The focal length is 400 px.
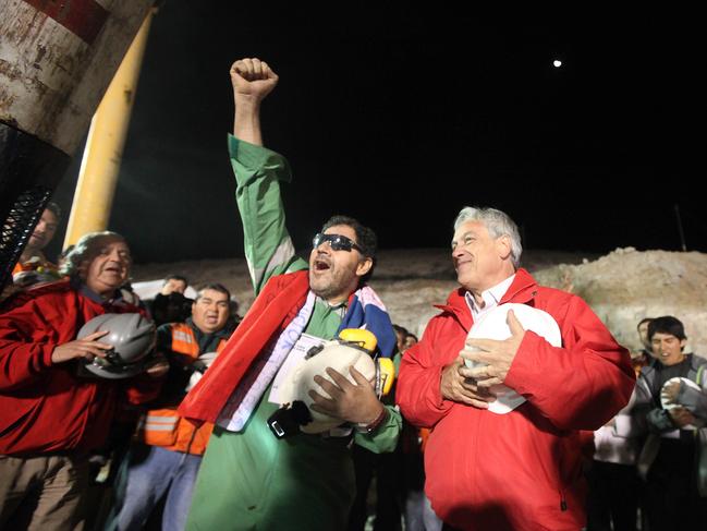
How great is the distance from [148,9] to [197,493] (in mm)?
2147

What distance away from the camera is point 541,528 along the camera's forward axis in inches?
58.7

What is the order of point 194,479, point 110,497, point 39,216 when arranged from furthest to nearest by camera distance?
point 110,497 → point 194,479 → point 39,216

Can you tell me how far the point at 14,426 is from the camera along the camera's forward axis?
93.0 inches

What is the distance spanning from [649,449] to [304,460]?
4.00 m

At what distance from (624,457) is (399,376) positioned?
148 inches

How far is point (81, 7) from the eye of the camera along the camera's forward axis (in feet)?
3.27

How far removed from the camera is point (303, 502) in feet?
6.39

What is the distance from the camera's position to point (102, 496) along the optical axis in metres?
4.27

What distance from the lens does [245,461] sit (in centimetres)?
202

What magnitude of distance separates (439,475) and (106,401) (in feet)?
7.87

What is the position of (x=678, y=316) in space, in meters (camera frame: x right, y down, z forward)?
(7.09, 1.12, 8.67)

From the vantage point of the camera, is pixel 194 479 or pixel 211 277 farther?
pixel 211 277

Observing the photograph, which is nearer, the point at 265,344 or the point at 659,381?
the point at 265,344

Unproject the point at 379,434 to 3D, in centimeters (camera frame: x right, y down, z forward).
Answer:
(13, 82, 194)

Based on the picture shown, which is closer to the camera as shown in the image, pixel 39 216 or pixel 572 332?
pixel 39 216

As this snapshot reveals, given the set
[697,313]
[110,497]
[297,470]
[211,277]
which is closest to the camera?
[297,470]

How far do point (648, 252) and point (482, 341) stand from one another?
477 inches

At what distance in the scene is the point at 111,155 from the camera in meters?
6.72

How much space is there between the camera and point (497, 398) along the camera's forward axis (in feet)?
5.55

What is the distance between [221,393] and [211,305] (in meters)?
2.45

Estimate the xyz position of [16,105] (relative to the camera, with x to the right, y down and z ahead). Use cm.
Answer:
(-79, -38, 93)

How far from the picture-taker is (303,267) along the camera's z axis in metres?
2.70
